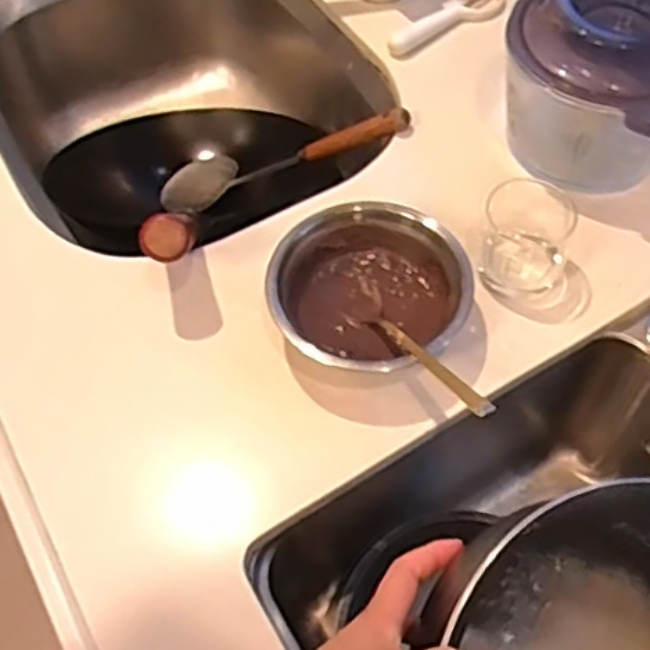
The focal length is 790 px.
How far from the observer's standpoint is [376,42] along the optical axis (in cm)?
81.7

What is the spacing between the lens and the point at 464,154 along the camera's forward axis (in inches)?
28.79

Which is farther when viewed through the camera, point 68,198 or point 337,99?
point 337,99

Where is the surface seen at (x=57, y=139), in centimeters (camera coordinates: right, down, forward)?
(-33.1, -23.0, 99.4)

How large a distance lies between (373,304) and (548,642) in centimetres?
27.2

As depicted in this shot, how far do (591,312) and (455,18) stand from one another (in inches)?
14.61

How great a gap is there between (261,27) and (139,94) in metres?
0.196

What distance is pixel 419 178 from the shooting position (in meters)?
0.718

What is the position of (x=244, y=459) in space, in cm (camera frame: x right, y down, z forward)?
(-7.6, 12.8, 76.6)

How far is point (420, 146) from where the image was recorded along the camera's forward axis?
739 mm

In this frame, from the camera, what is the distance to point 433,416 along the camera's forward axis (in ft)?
1.937

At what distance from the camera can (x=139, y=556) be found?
73.2 cm

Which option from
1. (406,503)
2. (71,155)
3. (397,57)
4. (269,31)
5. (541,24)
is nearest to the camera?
(541,24)

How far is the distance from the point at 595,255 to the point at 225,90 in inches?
22.72

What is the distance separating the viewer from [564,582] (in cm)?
49.8

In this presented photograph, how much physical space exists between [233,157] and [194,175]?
0.057m

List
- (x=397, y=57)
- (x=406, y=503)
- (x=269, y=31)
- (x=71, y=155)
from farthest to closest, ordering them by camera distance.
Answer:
(x=269, y=31) → (x=71, y=155) → (x=397, y=57) → (x=406, y=503)

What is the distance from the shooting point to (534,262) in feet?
2.118

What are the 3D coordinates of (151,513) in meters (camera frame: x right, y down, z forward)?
(-0.159, 0.173, 0.744)

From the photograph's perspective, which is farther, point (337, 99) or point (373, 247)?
point (337, 99)

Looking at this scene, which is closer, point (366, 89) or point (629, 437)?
point (629, 437)

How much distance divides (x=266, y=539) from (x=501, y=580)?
0.164 metres

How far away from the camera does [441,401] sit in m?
0.591
